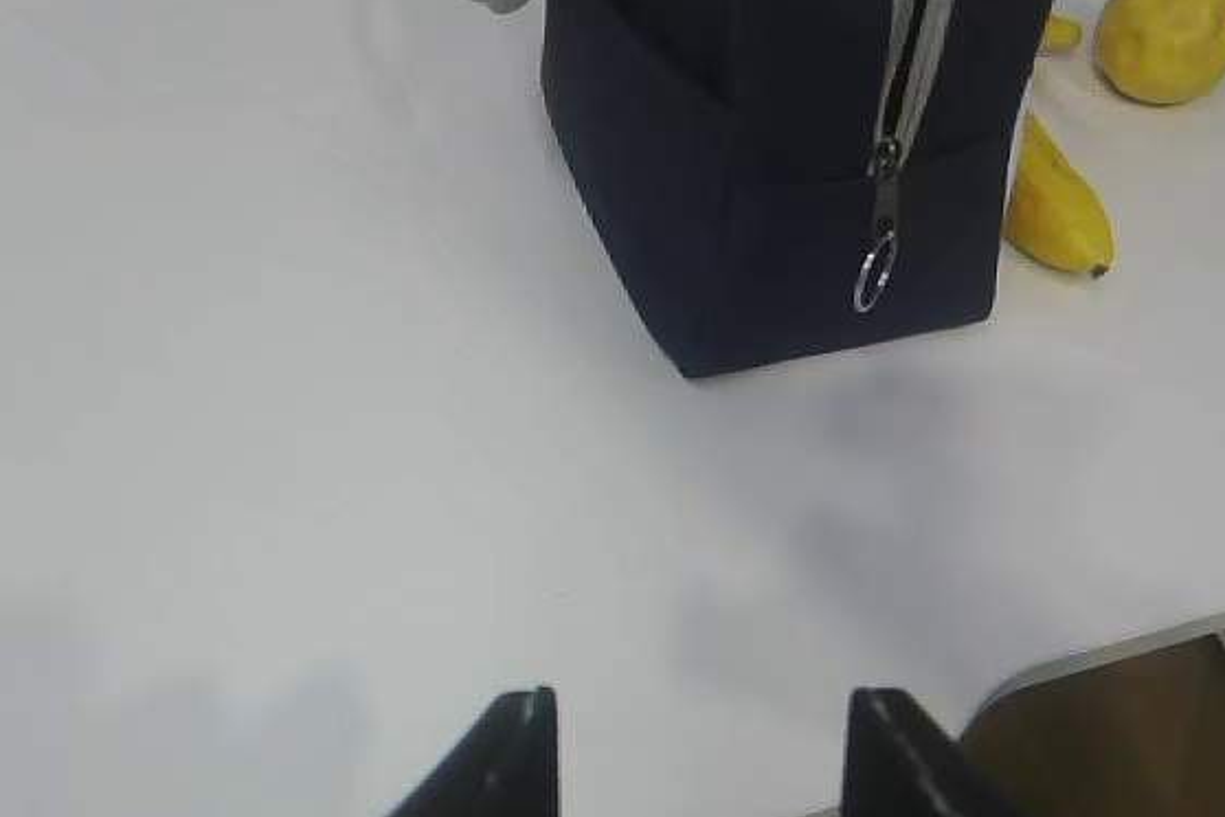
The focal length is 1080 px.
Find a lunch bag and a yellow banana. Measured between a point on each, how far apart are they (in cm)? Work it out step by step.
Lunch bag: pixel (787, 157), depth ≈ 36.1 cm
Yellow banana: pixel (1065, 34), depth ≈ 56.4 cm
Difference in the image plane ≈ 20.5 cm
Depth difference = 56.4 − 36.1 = 20.3 cm
Total distance = √(difference in the image plane² + depth difference²) = √(20.5² + 20.3²) = 28.9 cm
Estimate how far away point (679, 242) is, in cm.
40.5
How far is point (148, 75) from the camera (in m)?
0.54
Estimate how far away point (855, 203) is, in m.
0.38
